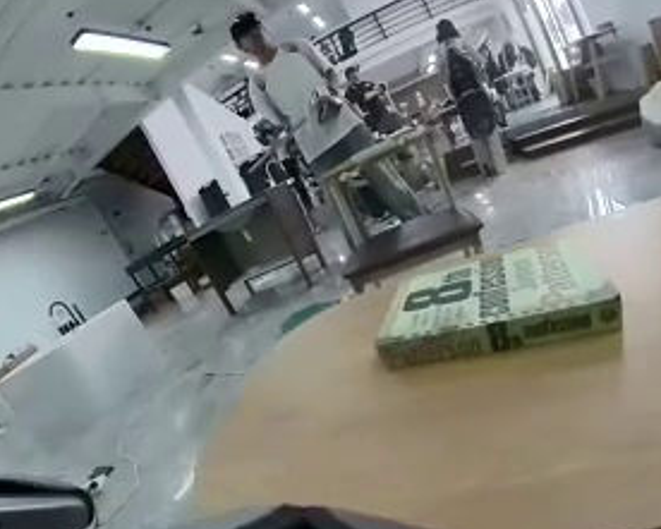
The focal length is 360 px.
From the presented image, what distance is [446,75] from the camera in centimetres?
308.8

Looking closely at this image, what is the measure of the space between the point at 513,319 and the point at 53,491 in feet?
1.333

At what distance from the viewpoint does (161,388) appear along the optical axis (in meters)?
2.063

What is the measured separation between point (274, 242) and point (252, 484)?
249.7cm

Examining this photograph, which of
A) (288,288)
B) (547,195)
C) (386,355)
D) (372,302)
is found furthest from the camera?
(288,288)

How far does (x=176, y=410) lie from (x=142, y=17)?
11.960 feet

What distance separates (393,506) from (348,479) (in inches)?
2.13

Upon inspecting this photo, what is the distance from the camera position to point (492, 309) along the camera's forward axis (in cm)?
35.7

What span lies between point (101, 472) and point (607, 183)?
3377mm

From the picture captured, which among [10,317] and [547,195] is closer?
[547,195]

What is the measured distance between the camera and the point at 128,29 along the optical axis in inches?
120.59

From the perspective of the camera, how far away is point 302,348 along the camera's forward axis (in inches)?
22.24

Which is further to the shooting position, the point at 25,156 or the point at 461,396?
the point at 25,156

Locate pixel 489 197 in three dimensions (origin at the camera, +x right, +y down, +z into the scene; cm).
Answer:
(132.5, -58.2, 293.2)

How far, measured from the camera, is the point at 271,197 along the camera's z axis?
8.318ft

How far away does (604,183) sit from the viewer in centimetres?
211.4

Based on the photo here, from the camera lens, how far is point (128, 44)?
9.204 feet

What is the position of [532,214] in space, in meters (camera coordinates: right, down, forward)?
(1.274, -0.345, 2.160)

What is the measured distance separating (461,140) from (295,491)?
4.360 meters

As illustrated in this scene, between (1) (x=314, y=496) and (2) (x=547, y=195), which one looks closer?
(1) (x=314, y=496)

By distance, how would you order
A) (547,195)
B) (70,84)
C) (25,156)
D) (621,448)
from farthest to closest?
(25,156) > (70,84) > (547,195) > (621,448)

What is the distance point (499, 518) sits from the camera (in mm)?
186

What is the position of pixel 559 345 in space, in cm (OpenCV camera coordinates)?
(22.0, 7.1, 30.9)
